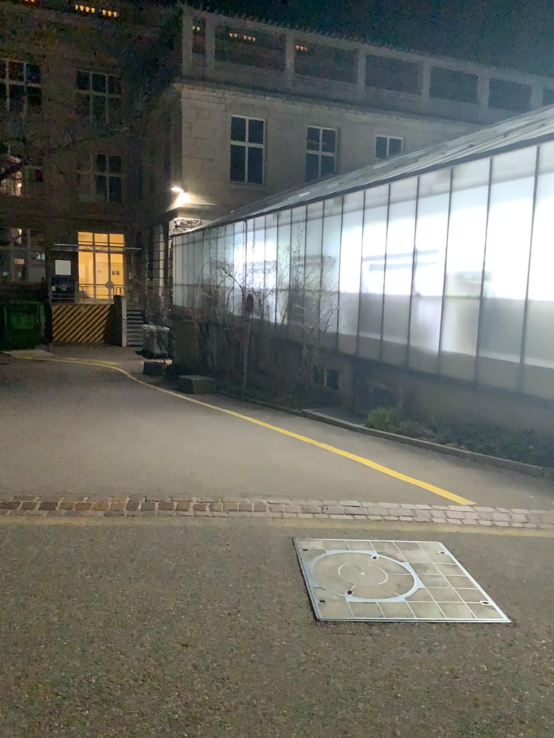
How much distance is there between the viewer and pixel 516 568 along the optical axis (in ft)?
13.3

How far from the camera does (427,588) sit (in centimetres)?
366

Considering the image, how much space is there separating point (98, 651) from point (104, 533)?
4.65 ft

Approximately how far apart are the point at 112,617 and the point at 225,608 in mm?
590

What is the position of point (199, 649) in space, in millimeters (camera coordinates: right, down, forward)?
(-368, 1380, 2934)

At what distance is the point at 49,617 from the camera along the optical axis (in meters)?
3.14

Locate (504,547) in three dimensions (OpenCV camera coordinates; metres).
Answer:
(1.63, 1.33, 4.35)

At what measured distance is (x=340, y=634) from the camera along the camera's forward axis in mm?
3117

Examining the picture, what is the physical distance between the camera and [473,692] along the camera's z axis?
2725mm

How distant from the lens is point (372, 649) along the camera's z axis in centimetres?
300

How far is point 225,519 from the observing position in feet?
15.2

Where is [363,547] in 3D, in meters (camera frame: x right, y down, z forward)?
(0.60, 1.28, 4.21)

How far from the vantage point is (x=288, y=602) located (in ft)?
11.2

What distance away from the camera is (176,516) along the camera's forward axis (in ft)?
15.1
